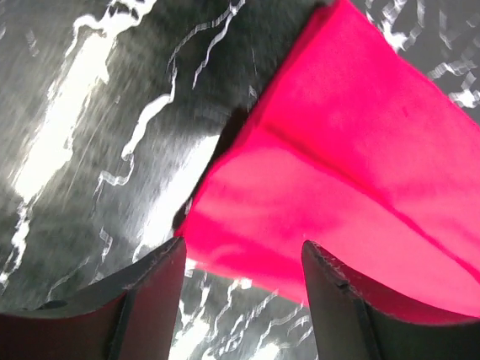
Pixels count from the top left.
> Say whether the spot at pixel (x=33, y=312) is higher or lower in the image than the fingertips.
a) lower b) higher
a
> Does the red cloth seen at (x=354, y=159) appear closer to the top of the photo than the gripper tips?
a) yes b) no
a
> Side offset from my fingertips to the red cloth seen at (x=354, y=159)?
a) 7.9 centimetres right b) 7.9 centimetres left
a
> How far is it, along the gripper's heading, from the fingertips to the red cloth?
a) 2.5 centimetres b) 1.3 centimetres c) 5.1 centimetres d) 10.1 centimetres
d
